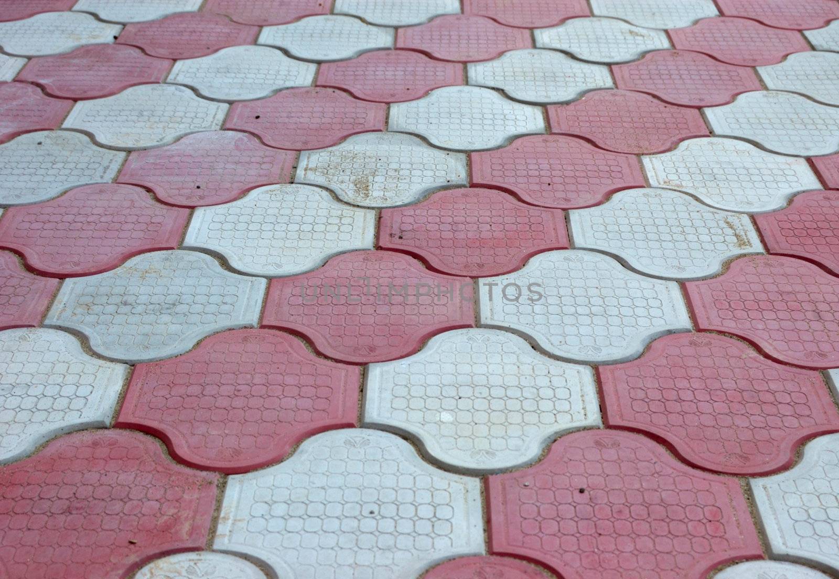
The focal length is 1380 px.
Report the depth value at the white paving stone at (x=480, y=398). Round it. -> 1.3 metres
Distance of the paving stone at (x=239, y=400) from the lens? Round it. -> 1.3 metres
